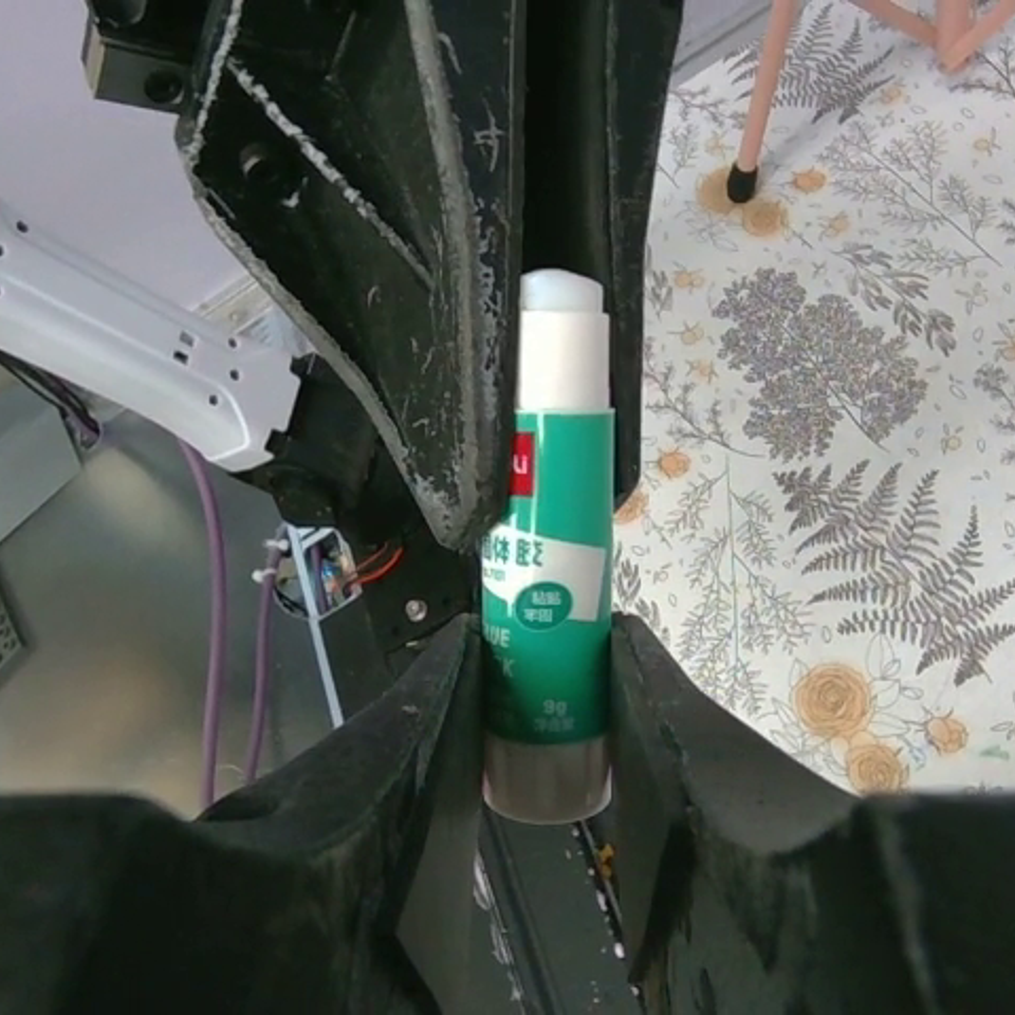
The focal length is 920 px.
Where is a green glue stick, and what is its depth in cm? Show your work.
Location: (546, 548)
Edge pixels: (544, 823), (551, 271)
Size in the image = √((551 - 544)² + (823 - 271)²) = 552 px
Actual size ≈ 7.9 cm
Depth = focal length · actual size / size in the image = 920 · 7.9 / 552 = 13.2 cm
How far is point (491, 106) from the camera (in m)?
0.12
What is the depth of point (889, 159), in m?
0.60
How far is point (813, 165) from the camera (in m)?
0.62
